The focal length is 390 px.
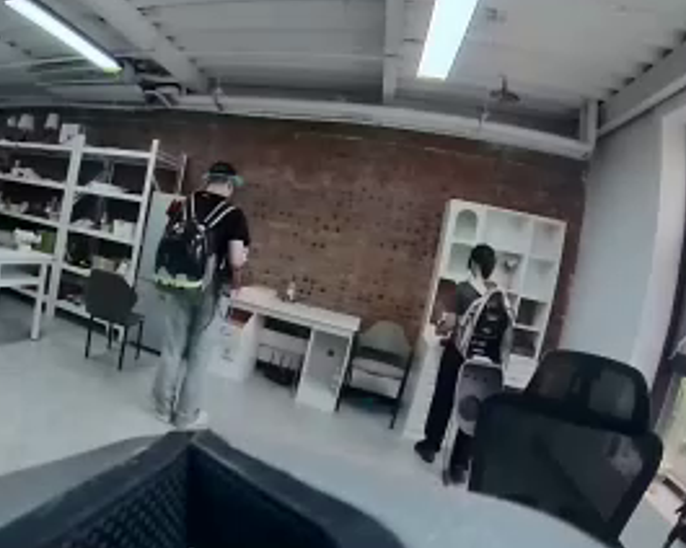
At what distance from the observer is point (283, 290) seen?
12.774ft

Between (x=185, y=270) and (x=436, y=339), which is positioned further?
(x=436, y=339)

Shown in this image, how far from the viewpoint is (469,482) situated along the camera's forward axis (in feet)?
3.630

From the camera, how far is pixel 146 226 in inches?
130.84

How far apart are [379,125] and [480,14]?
1.583 meters

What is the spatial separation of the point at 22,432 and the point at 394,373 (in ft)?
9.210

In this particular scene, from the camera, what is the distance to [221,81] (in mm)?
3922

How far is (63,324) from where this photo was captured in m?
3.265

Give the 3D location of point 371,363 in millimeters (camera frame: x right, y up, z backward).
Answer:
(261, -769, -3516)

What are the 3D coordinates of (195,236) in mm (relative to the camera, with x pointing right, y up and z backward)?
(-839, 216, -2145)

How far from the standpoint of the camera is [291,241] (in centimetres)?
387.2

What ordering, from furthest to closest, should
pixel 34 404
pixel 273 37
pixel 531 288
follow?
pixel 531 288, pixel 273 37, pixel 34 404

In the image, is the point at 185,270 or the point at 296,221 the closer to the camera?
the point at 185,270

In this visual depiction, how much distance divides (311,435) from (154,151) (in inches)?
111.32

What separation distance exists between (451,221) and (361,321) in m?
1.226

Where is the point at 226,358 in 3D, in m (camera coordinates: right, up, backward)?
(-1.009, -0.778, -3.404)

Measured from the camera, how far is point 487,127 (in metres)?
3.294

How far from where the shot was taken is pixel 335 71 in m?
3.464

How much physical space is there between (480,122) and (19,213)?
487.1 cm

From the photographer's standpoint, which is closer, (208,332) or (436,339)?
(208,332)

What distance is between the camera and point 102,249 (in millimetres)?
3635

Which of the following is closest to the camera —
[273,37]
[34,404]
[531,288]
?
[34,404]

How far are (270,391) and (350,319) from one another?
98.1 cm
